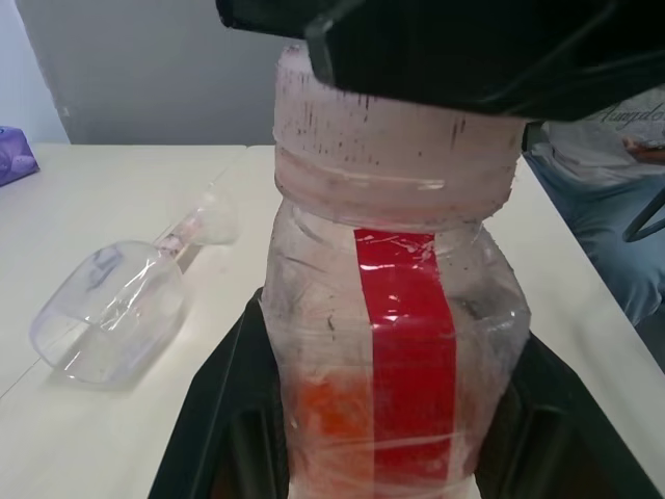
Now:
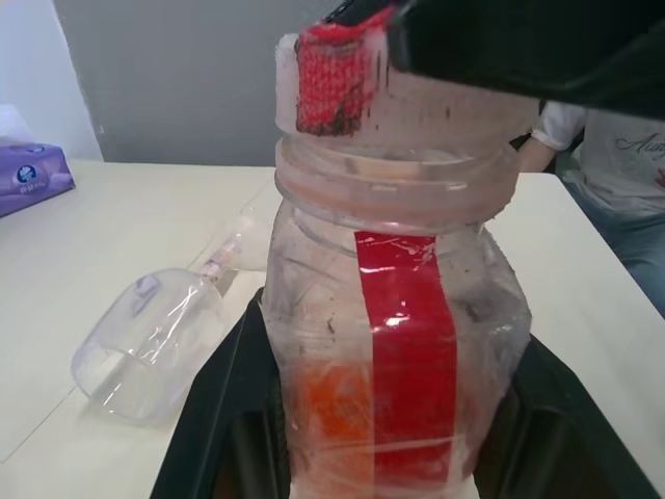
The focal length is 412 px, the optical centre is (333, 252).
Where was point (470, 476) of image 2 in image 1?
on the gripper
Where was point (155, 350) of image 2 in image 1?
[115, 320]
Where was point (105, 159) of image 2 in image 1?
[71, 142]
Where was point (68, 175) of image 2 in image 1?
[31, 157]
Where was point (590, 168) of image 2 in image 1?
[558, 140]
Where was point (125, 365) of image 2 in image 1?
[86, 334]
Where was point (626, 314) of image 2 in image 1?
[567, 272]
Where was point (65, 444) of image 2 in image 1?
[31, 411]
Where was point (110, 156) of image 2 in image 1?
[77, 138]
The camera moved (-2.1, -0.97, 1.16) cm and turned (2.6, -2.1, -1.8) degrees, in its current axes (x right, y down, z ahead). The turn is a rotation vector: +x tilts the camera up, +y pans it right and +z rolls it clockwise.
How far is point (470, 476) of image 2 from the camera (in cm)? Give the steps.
In image 1: it moves with the camera, so can't triangulate
Depth ≈ 6.8 cm
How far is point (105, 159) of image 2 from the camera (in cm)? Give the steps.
In image 1: (71, 142)
Lens distortion: small
Without the rotation = (71, 142) rotated by (-2.6, 2.1, 1.8) degrees = (98, 156)
Disparity in x = 98 − 105 = -7 px, too small to triangulate
Depth ≈ 76.5 cm
